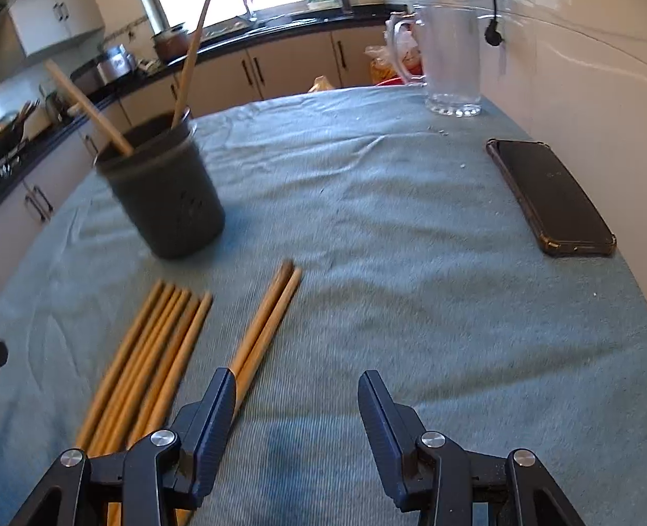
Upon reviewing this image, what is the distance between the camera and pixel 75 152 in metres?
0.988

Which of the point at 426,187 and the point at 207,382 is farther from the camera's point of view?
the point at 426,187

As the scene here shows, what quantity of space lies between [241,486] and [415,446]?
9.6 centimetres

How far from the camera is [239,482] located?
12.1 centimetres

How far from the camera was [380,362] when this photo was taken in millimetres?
158

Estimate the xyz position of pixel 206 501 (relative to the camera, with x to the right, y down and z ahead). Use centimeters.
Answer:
(-5.4, 11.4, 11.4)

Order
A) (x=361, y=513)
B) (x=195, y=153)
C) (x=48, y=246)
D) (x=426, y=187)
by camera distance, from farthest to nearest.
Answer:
1. (x=48, y=246)
2. (x=426, y=187)
3. (x=195, y=153)
4. (x=361, y=513)

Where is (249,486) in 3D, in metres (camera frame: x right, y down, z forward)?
(-0.033, 0.104, 0.120)

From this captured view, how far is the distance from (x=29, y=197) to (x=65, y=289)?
0.969m

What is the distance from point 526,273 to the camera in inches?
7.14

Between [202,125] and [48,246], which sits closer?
[48,246]

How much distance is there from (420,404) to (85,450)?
199 mm

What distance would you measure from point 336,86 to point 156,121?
1276 millimetres

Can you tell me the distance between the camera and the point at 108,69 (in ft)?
3.657

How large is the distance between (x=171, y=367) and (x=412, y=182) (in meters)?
0.234

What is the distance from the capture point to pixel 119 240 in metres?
0.282

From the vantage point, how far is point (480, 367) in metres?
0.146

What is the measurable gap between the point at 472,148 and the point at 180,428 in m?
0.341

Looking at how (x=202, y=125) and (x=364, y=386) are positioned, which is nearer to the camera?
(x=364, y=386)

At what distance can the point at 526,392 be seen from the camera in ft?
0.426

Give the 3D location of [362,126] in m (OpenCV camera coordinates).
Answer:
(0.049, -0.164, 0.357)

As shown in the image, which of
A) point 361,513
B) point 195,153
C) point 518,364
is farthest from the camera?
point 195,153

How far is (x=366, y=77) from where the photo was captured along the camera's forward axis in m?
1.243
